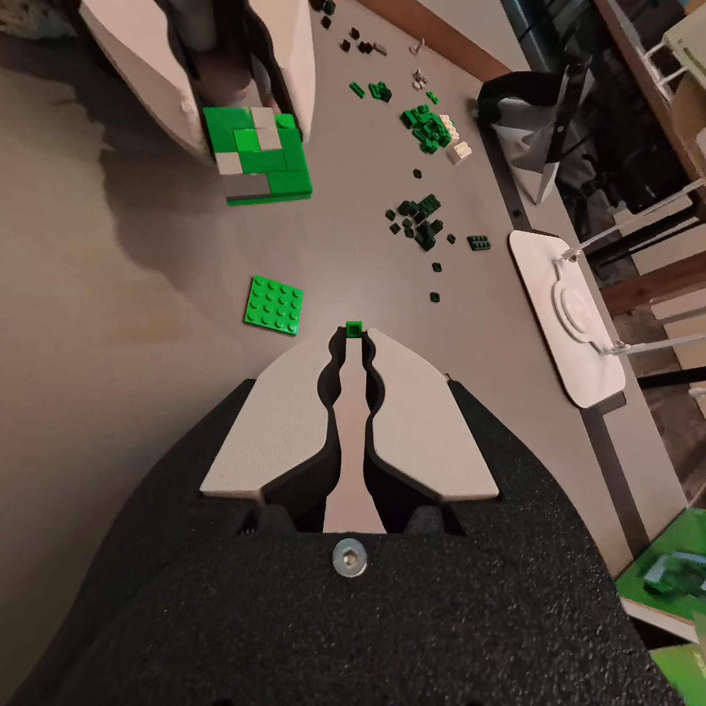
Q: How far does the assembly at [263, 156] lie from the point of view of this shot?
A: 0.109 meters
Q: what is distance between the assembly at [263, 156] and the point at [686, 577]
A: 0.444 meters
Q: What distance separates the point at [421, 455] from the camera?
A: 0.071 meters
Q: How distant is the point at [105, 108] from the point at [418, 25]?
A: 0.420 meters
